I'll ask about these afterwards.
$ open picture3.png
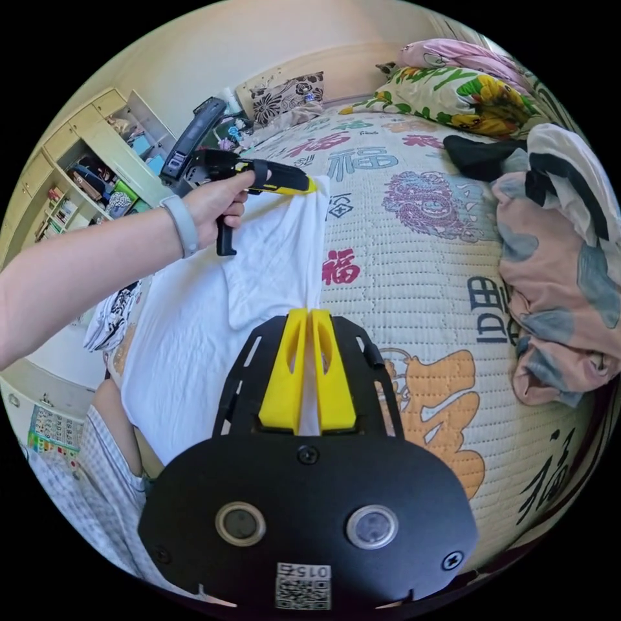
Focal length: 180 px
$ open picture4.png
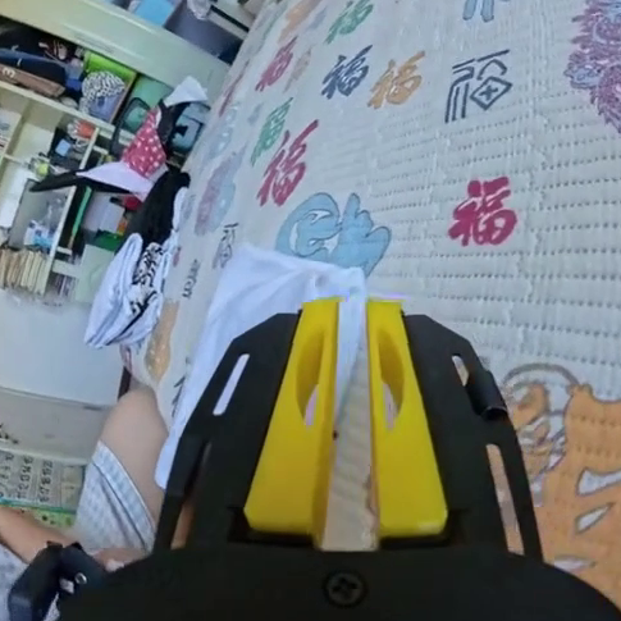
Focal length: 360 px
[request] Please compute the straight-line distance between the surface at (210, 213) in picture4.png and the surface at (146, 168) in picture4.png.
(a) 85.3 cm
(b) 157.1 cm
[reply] (a) 85.3 cm
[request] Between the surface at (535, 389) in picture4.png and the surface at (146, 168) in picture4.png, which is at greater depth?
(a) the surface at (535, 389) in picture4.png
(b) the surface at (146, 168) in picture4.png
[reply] (b) the surface at (146, 168) in picture4.png
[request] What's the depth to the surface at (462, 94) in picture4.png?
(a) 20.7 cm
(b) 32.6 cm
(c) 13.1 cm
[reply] (a) 20.7 cm
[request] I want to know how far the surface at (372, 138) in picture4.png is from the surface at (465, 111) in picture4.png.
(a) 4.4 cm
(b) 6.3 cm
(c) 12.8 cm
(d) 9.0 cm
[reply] (d) 9.0 cm
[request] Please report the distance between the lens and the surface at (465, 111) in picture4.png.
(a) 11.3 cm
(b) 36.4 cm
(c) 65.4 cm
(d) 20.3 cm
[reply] (d) 20.3 cm
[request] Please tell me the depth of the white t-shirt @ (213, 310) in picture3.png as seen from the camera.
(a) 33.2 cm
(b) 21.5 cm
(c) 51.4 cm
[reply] (b) 21.5 cm
